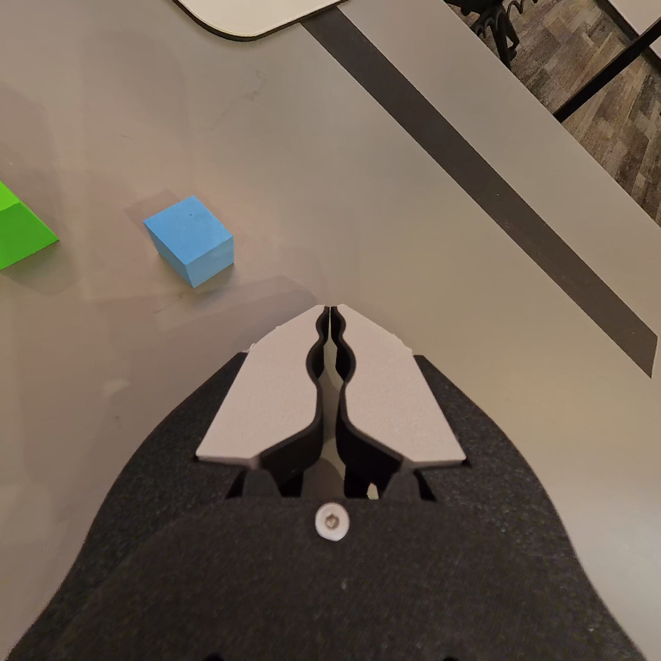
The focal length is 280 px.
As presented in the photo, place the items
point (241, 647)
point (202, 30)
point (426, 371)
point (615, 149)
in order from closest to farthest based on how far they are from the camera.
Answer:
1. point (241, 647)
2. point (426, 371)
3. point (202, 30)
4. point (615, 149)

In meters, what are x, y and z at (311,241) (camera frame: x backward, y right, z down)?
(-0.166, -0.012, -0.053)

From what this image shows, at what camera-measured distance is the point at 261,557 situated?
0.147 feet

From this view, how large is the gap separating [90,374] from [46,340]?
0.022m

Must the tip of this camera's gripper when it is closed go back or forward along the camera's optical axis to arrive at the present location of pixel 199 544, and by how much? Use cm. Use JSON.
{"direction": "back", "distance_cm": 9.7}

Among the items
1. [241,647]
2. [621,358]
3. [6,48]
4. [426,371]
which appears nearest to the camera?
[241,647]

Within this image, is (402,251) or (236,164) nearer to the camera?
(236,164)

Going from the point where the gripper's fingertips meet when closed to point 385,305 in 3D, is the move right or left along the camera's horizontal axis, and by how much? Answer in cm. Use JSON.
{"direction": "right", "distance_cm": 3.3}

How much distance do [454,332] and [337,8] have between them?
0.917ft

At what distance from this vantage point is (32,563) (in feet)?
0.319

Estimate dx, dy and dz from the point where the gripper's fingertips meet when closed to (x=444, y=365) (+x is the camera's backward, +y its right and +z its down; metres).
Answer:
(-0.030, 0.071, 0.032)

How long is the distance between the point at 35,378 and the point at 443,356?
0.654 feet

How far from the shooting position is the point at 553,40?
2086 millimetres

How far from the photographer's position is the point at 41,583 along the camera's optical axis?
0.317 feet

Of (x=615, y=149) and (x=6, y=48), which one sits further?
(x=615, y=149)

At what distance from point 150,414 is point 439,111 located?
0.996 ft

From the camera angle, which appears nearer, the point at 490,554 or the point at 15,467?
the point at 490,554

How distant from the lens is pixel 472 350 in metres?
0.183

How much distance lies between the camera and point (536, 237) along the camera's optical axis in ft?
0.768

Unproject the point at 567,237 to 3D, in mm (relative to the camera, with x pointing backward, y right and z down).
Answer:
(-249, 213, -84)

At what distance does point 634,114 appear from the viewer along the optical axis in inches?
87.42

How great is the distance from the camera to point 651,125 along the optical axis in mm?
2265

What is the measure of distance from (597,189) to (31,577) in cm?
48.1

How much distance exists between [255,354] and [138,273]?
0.084m

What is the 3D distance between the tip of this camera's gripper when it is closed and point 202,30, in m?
0.204

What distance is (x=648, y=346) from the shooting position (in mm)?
244

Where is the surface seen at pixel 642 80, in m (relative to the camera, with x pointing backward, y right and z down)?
(-2.468, 2.778, -2.229)
